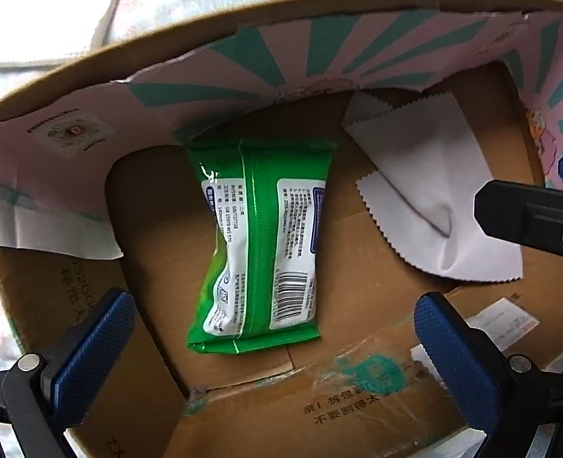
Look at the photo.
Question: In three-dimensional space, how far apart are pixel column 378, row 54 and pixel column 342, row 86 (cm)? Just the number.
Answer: 4

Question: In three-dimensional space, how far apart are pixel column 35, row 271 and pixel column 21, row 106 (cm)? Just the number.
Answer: 6

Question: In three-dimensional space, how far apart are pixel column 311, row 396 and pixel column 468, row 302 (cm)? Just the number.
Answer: 10

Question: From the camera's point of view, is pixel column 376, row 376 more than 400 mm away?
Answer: no

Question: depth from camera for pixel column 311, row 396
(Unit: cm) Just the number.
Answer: 15

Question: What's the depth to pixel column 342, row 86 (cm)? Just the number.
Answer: 17

